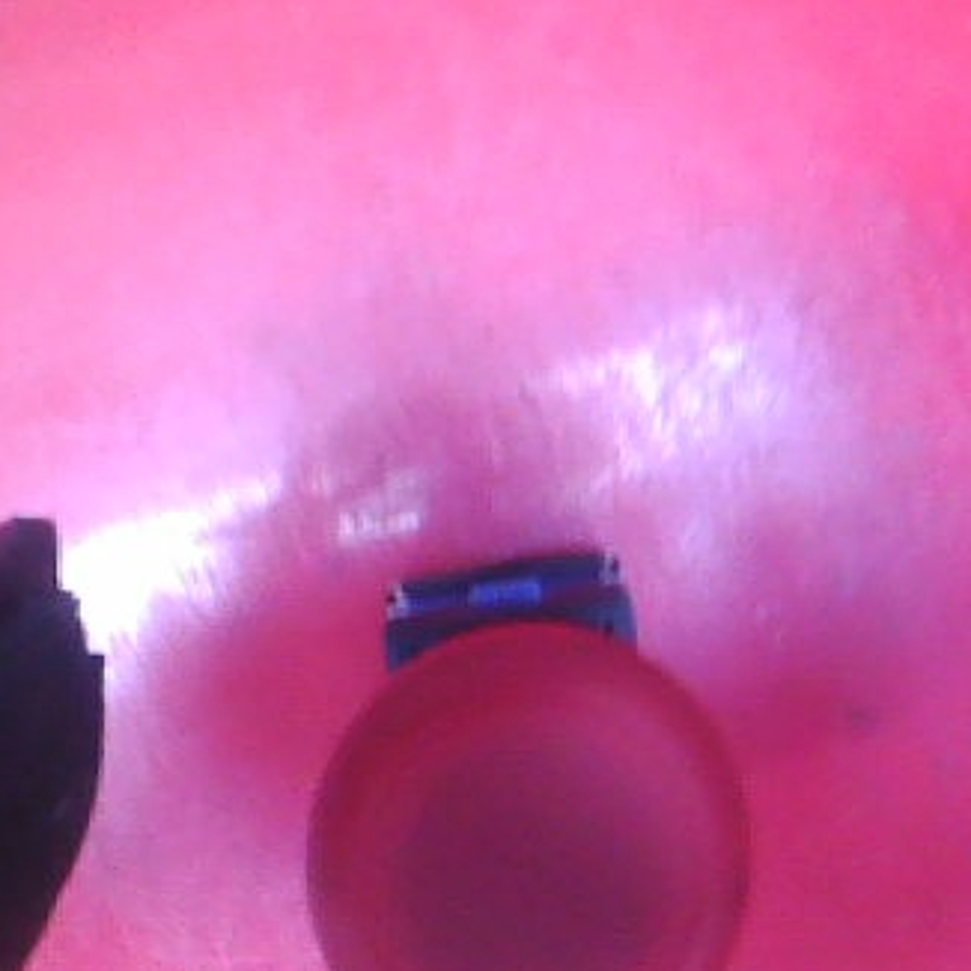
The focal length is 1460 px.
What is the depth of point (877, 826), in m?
0.198
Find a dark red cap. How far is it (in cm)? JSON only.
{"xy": [528, 847], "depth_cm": 12.3}
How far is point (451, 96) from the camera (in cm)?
20.7
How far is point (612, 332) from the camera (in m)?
0.204
